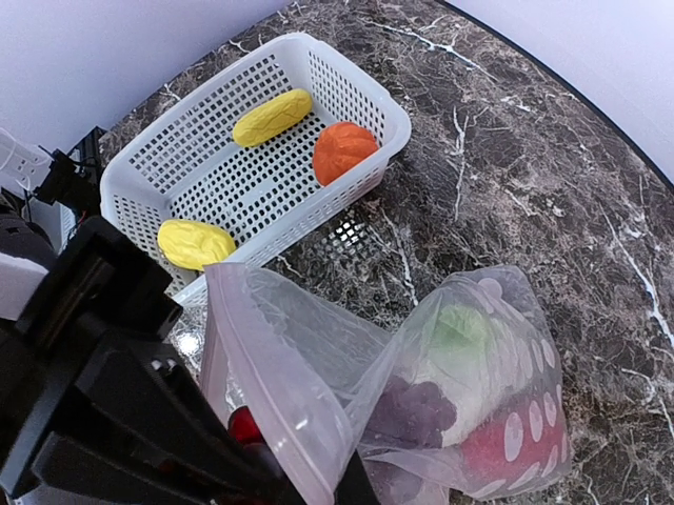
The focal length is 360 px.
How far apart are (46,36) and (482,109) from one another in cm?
77.1

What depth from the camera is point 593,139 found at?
0.371 metres

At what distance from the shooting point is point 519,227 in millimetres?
364

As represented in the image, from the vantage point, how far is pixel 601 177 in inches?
13.86

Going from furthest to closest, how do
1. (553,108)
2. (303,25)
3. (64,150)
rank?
(64,150), (303,25), (553,108)

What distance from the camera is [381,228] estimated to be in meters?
0.407

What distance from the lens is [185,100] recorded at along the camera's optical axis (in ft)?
1.393

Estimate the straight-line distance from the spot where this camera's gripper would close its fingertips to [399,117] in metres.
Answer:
0.305

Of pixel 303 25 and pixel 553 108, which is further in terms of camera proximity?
pixel 303 25

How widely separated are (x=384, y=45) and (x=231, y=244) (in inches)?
15.66

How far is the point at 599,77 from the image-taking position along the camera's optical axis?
14.13 inches

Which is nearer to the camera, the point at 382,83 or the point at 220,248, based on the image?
the point at 220,248

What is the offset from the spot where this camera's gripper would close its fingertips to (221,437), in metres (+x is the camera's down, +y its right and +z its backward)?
(0.014, -0.038, -0.021)

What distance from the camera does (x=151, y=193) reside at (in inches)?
18.92

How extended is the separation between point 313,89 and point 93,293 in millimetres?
448

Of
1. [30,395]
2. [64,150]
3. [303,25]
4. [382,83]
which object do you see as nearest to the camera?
[30,395]

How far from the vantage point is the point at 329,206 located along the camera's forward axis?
0.376m

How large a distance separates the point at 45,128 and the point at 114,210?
1.508ft

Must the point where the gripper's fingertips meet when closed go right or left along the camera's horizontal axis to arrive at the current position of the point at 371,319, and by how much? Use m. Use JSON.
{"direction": "right", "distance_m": 0.046}

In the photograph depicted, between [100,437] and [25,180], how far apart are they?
51.7 centimetres

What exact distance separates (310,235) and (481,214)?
0.662 feet

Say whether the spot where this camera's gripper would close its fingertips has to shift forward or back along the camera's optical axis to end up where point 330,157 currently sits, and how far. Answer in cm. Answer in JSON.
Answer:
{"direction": "forward", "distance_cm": 28.7}

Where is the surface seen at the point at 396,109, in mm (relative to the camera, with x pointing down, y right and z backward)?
(-141, 68, -332)

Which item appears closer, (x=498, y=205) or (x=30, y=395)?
(x=30, y=395)

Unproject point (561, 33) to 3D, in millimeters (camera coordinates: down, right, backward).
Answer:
(-314, 335, -373)

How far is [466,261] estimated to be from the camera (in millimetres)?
369

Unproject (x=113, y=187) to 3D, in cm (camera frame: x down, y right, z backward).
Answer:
(-8.8, -28.9, -42.3)
